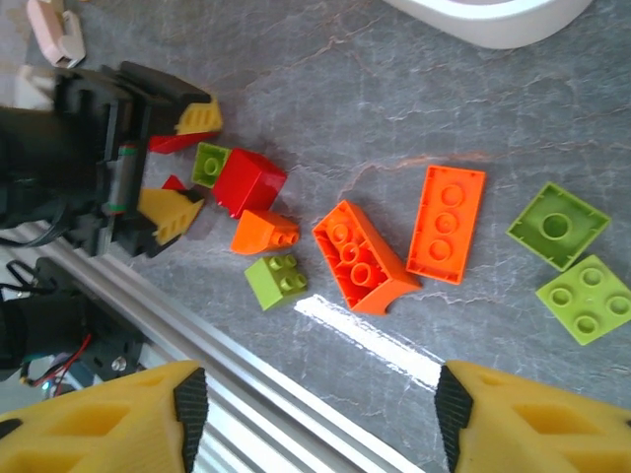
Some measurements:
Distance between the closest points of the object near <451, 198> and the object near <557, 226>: 19 millimeters
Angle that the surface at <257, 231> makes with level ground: 1°
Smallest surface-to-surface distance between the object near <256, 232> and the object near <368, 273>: 18 millimeters
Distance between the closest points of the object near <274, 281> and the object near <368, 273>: 27 millimeters
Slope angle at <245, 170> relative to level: 1°
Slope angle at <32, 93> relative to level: 47°
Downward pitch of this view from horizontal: 60°
